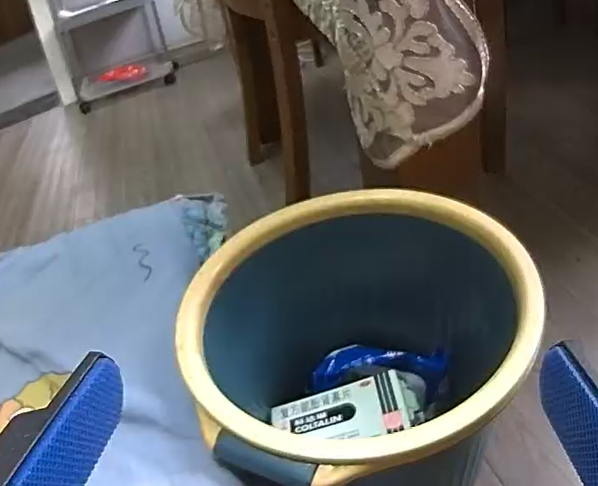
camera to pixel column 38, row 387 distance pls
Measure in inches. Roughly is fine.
roughly 15 inches
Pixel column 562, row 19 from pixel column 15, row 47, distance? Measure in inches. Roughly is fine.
roughly 122 inches
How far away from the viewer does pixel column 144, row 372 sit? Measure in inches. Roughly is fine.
roughly 15 inches
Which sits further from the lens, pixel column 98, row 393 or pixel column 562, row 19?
pixel column 562, row 19
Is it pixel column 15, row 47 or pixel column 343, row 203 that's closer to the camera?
pixel column 343, row 203
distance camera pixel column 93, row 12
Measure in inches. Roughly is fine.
roughly 58 inches
